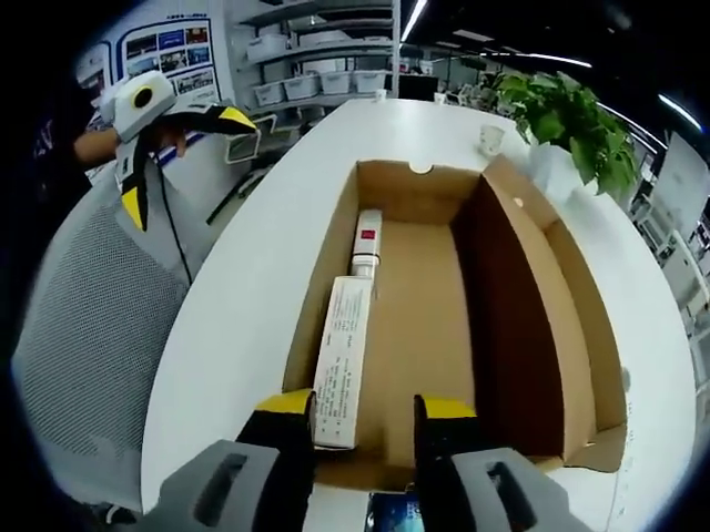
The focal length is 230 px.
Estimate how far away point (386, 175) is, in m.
0.252
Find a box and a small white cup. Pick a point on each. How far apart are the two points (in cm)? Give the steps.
Box: pixel (338, 370), depth ≈ 12.9 cm
Small white cup: pixel (492, 133), depth ≈ 46.2 cm
Gap across the image ≈ 57.3 cm
Depth gap = 46.2 - 12.9 = 33.3 cm
Total distance = sqrt(gap across the image^2 + depth gap^2) = sqrt(57.3^2 + 33.3^2) = 66.3 cm
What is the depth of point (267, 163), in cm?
171.2
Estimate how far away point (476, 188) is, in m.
0.244
